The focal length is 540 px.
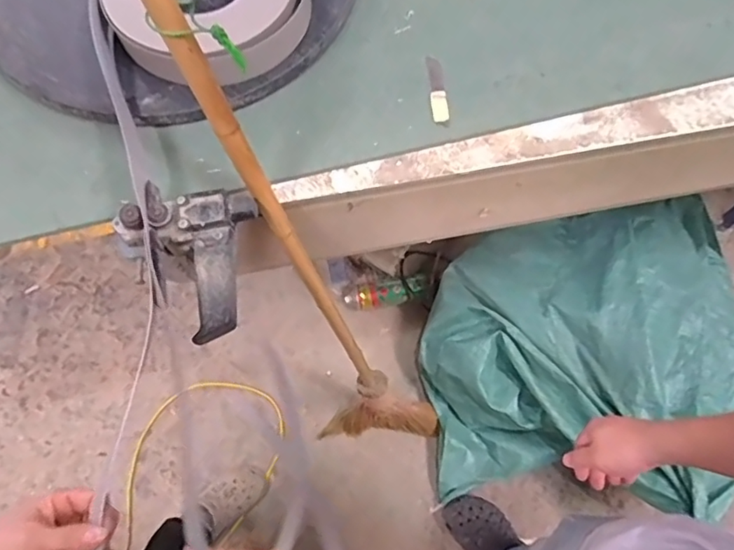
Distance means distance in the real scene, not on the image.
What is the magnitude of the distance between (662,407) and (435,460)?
0.492 m

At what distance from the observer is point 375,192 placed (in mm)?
641

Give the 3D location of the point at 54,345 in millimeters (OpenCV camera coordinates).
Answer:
(-752, 170, 1342)

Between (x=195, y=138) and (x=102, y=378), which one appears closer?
(x=195, y=138)

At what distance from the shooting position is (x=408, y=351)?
131.6cm

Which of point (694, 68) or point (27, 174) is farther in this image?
point (694, 68)

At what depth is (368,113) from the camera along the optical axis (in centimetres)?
66.3

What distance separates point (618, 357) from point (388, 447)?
544mm

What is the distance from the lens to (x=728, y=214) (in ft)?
4.384

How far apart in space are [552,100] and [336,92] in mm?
263

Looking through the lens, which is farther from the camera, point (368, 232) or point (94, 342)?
point (94, 342)

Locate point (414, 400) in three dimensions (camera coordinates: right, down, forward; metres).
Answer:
(0.112, 0.295, 1.273)

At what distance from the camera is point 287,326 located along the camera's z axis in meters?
1.395

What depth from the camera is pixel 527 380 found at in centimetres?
113.2

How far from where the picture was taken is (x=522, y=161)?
2.068ft

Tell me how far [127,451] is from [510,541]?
877mm

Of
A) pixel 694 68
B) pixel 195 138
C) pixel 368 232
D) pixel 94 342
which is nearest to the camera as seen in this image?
pixel 195 138

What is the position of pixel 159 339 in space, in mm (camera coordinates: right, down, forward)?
(-504, 156, 1346)

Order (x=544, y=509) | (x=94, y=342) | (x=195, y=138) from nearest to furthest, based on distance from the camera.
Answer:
1. (x=195, y=138)
2. (x=544, y=509)
3. (x=94, y=342)

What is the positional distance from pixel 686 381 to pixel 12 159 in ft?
3.810

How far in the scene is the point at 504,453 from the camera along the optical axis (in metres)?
1.187

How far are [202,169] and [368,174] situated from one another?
189 millimetres

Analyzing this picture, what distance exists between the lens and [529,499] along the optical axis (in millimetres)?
1219
